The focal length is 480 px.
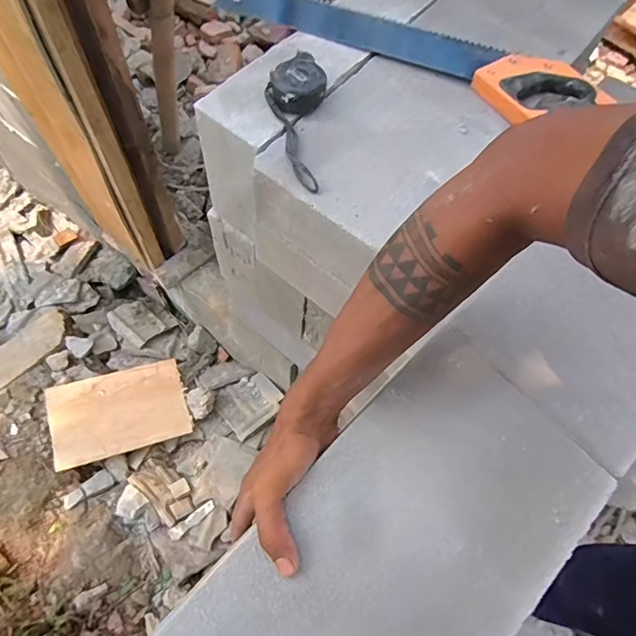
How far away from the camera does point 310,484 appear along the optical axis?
39.0 cm

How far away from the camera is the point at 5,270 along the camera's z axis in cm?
153.2

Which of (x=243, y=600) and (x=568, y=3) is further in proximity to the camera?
(x=568, y=3)

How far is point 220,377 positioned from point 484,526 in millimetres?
1122

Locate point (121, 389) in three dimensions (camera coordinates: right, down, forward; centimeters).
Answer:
(-55.7, 20.2, 135.2)

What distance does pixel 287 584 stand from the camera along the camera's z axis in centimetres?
36.6

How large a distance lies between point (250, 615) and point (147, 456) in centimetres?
102.6

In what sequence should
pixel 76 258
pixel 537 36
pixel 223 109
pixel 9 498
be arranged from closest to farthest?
pixel 223 109, pixel 537 36, pixel 9 498, pixel 76 258

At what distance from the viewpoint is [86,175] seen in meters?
1.08

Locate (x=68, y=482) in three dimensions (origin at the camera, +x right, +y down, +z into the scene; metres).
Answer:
(-0.643, 0.423, 1.230)

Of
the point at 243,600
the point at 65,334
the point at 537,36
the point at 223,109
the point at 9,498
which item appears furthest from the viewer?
the point at 65,334

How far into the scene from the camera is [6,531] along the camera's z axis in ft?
3.70

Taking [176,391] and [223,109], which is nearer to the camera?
[223,109]

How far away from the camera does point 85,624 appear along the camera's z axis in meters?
1.03

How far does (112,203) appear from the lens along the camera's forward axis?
1.11m

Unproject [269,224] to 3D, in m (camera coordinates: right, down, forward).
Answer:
(-0.060, -0.115, 0.590)

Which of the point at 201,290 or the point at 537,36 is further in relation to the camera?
the point at 201,290

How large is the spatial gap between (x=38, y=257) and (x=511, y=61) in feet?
4.95

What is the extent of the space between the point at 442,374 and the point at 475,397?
3.4 centimetres

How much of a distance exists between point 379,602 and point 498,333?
9.75 inches

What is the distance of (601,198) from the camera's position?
221 mm

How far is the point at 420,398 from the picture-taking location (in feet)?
1.37

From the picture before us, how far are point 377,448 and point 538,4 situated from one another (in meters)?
0.66
